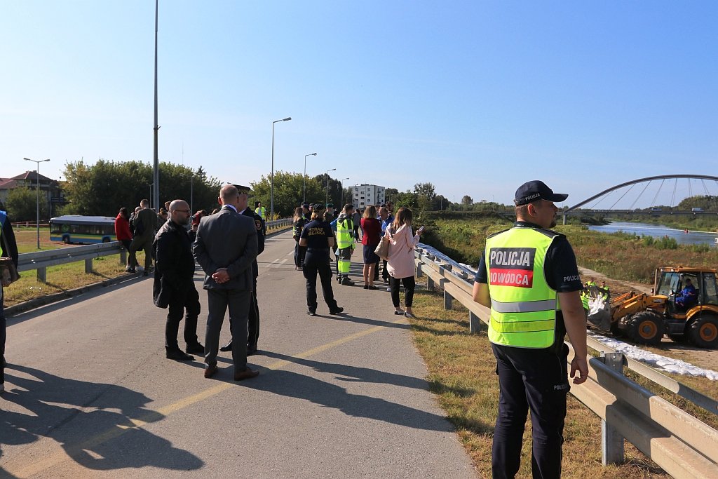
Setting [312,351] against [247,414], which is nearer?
[247,414]

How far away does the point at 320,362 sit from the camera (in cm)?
659

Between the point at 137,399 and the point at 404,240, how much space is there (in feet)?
17.3

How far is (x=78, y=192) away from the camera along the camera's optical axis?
74.3 m

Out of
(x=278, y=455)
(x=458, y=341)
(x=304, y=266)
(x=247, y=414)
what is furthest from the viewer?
(x=304, y=266)

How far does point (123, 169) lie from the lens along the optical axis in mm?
76438

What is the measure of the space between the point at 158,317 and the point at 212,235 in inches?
161

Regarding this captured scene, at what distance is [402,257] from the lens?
9.41 metres

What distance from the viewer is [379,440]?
4352mm

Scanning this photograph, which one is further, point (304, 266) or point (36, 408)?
point (304, 266)

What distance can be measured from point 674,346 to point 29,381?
13.9 m

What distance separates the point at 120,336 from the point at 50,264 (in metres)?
5.81

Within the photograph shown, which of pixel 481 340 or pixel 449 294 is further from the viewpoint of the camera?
pixel 449 294

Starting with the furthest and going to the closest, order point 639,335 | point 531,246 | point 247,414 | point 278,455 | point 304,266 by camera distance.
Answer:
1. point 639,335
2. point 304,266
3. point 247,414
4. point 278,455
5. point 531,246

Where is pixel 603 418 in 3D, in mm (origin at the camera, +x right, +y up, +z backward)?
(1639, -1199, -3787)

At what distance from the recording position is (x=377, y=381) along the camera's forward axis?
5.87m

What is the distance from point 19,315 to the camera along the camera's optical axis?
9.22m

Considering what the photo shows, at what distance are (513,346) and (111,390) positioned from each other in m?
3.95

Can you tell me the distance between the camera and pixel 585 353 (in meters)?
3.28

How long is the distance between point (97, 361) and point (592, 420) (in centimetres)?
523

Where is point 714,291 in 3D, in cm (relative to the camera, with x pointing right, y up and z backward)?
(906, -132, -1438)

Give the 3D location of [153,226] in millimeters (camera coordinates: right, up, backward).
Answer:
(-5314, 326, -14578)

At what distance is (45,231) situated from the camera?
7419 centimetres
